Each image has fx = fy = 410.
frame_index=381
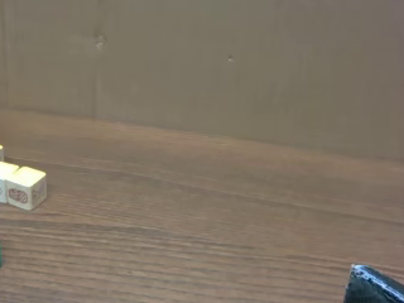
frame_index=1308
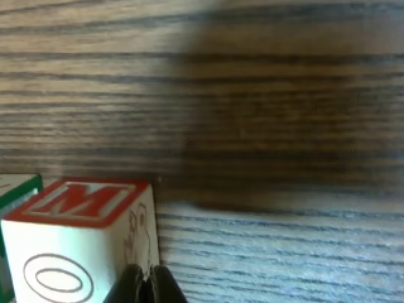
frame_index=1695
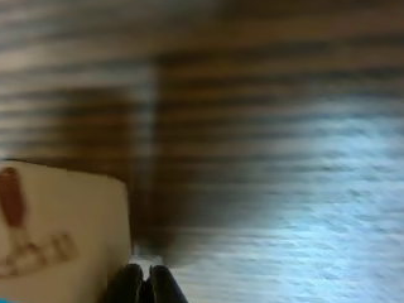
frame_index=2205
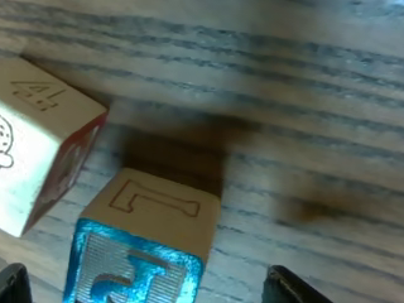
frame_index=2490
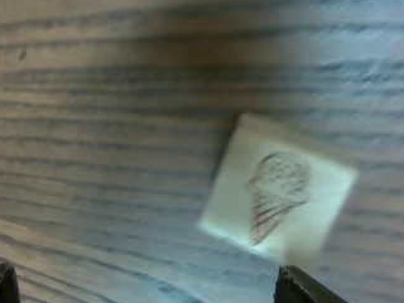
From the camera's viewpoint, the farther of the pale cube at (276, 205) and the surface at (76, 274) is the surface at (76, 274).
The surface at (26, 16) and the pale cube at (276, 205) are 0.103 m apart.
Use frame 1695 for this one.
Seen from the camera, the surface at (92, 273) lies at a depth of 0.075 m.
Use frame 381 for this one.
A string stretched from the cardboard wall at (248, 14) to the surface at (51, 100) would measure 0.323 m.
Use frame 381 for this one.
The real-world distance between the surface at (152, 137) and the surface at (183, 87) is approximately 0.086 m.
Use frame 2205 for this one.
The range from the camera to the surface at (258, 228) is 0.115 m.
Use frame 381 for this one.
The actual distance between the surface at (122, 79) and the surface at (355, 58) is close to 0.324 m.
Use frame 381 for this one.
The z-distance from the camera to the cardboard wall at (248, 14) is 0.559 m.
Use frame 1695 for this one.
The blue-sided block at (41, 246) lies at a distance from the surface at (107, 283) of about 0.017 m.
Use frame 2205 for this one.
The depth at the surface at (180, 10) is 0.099 m.
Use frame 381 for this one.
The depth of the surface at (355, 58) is 0.581 m.
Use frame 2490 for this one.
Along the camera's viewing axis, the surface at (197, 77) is 0.131 m out.
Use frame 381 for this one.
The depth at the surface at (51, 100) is 0.621 m.
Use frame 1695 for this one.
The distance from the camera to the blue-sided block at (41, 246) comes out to 0.074 m.
